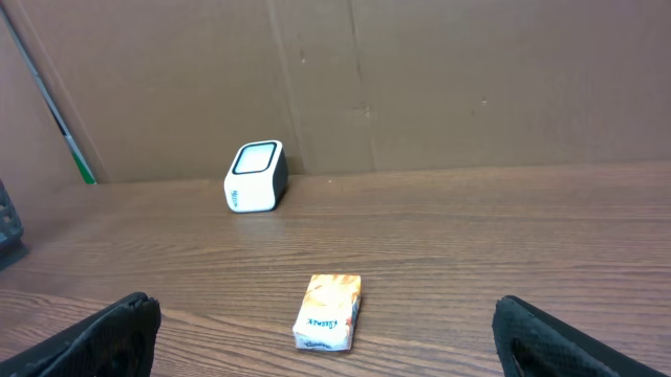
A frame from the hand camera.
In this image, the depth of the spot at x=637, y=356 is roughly 25.3 centimeters.
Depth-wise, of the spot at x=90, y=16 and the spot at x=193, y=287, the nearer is the spot at x=193, y=287.
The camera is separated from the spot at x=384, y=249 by 42.8 centimeters.
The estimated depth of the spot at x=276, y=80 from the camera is 64.0 centimeters.
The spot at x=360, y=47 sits 56.6 centimeters from the camera.
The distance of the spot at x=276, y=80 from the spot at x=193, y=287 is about 39.7 centimeters.
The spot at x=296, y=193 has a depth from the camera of 63.4 centimeters.
